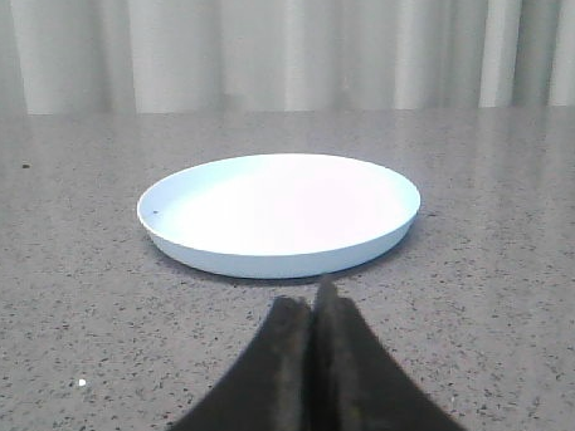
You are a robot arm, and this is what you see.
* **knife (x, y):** can't see any knife
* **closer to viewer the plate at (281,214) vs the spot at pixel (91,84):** the plate at (281,214)
